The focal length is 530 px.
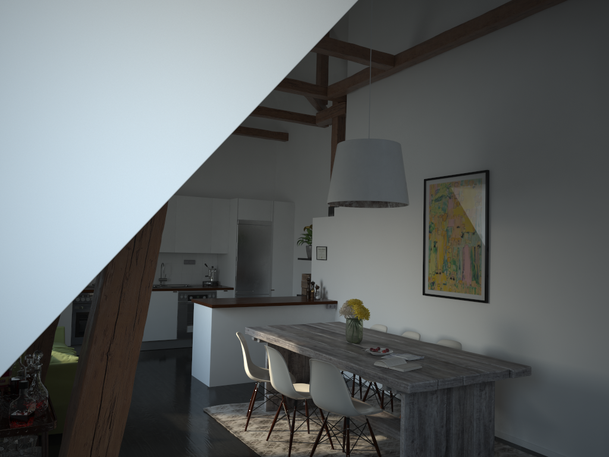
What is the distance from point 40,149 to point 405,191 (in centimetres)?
356

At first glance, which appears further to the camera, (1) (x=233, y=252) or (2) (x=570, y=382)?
(1) (x=233, y=252)

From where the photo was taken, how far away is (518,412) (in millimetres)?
4351

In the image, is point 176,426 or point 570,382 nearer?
point 570,382

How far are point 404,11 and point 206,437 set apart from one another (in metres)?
4.77

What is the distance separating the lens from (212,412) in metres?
4.96

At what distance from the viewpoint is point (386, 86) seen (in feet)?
19.8

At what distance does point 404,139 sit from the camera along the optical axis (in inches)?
225

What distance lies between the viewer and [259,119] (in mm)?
9616

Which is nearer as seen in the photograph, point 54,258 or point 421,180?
point 54,258

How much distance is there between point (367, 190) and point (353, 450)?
2033 millimetres

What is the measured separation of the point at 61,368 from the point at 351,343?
2.33m

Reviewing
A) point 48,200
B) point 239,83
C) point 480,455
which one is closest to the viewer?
point 48,200

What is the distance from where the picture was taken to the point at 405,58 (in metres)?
5.39

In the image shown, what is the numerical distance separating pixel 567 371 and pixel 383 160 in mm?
2128

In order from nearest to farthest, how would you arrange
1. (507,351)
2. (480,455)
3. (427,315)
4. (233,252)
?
(480,455) → (507,351) → (427,315) → (233,252)

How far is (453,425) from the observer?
3566 millimetres

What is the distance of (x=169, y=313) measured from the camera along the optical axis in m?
7.95

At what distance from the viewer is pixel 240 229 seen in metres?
8.54

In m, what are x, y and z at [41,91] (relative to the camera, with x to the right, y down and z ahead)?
(-0.52, -0.27, 1.04)

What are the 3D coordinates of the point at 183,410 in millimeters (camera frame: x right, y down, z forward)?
(-1147, 1727, 4997)

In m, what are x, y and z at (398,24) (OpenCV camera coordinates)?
(1.05, -2.28, 5.90)

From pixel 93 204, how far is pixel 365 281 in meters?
5.30
